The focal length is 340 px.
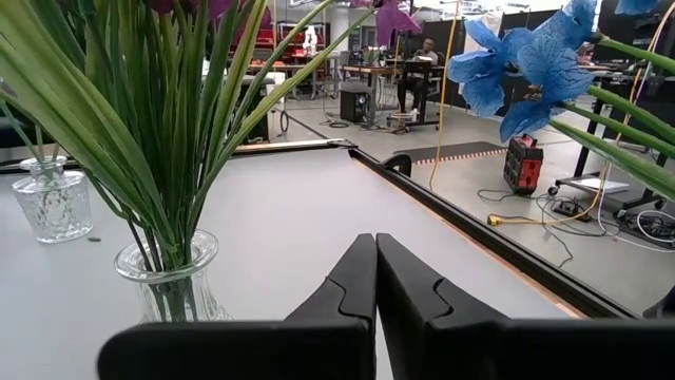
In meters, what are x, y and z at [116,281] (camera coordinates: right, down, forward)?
(-0.243, 0.094, 0.364)

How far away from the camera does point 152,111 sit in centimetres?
14.3

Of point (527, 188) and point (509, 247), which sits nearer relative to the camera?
point (509, 247)

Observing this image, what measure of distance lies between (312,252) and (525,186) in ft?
9.887

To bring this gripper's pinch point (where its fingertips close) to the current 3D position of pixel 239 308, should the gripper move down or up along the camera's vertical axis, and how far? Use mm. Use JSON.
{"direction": "down", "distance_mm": 94}

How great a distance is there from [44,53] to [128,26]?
2.8 centimetres

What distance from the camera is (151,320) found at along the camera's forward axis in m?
0.191

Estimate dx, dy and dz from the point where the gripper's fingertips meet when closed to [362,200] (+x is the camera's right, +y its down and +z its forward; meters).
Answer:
(0.023, -0.008, 0.475)

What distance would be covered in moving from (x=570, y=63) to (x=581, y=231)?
2.836 m

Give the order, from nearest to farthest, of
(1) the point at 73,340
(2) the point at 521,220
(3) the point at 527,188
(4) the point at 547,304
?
(1) the point at 73,340 → (4) the point at 547,304 → (2) the point at 521,220 → (3) the point at 527,188

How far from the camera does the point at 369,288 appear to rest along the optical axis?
7.0 cm

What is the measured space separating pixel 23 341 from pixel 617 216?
3239mm

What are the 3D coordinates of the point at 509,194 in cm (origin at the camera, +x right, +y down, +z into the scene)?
(147.0, 0.7, 299.2)

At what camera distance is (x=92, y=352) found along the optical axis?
280 mm

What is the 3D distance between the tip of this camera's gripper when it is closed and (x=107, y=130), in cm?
11.2

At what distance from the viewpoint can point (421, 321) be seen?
6.1 cm

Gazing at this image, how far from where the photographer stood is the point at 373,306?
0.064 meters

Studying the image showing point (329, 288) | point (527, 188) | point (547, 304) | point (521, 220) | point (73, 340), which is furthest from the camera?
point (527, 188)

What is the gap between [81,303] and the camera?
1.090 feet

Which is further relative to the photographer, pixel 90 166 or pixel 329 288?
pixel 90 166

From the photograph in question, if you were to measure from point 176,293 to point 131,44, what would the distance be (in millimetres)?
123

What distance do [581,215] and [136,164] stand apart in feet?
10.195

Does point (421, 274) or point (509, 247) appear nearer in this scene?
point (421, 274)

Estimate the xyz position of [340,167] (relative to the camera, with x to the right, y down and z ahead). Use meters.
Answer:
(-0.006, -0.057, 0.738)

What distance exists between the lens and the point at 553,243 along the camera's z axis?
2248 mm

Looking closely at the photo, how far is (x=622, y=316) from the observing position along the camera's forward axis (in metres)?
0.326

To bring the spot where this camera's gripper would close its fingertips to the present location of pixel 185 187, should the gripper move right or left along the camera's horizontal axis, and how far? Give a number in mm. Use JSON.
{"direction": "left", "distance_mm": 86}
